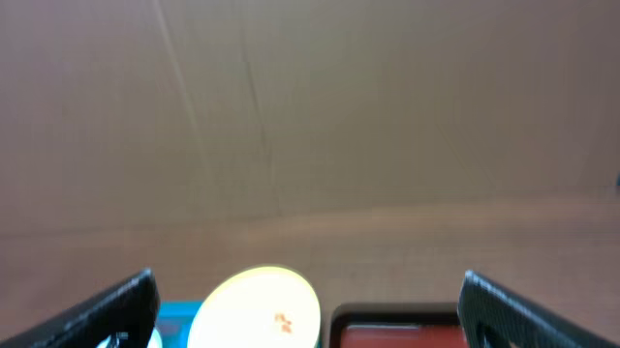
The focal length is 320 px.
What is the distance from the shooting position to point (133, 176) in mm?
704

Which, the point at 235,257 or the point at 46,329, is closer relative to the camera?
the point at 46,329

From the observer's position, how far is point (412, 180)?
64.2 centimetres

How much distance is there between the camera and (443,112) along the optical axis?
1.901ft

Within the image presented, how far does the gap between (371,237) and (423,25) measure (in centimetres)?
39.1

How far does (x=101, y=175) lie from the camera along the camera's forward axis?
71.2cm

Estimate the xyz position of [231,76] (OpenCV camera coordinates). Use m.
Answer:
(-0.142, -0.179, 0.585)

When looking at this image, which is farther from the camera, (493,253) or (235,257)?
(235,257)

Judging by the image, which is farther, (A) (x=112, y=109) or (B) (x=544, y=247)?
(A) (x=112, y=109)

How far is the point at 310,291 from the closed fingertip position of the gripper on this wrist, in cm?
39.3

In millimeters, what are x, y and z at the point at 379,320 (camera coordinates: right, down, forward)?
(96, 198, 418)

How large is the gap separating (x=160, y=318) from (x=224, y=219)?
0.256 m

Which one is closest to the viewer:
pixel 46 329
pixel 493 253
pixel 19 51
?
pixel 46 329

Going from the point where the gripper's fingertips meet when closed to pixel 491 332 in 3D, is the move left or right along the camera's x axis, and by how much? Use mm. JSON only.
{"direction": "right", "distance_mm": 48}

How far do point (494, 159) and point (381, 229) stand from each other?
259 mm

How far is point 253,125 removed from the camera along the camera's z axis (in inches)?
24.50

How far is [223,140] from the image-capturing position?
0.643m

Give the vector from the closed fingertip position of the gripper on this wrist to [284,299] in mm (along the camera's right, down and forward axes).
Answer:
(-35, 160, 389)

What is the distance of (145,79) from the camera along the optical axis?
0.603 metres

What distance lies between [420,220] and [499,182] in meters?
0.174

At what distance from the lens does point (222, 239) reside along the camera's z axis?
0.698 metres

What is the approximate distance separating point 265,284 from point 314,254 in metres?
0.129

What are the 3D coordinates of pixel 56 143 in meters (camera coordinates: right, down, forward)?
(-0.554, -0.065, 0.688)

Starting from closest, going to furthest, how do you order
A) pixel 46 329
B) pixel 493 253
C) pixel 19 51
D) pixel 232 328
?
pixel 46 329 → pixel 232 328 → pixel 493 253 → pixel 19 51

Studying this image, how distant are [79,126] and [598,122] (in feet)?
3.326

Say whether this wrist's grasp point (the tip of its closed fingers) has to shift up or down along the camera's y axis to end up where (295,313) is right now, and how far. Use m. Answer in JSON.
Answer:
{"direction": "down", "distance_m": 0.172}

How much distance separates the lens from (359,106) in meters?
0.588
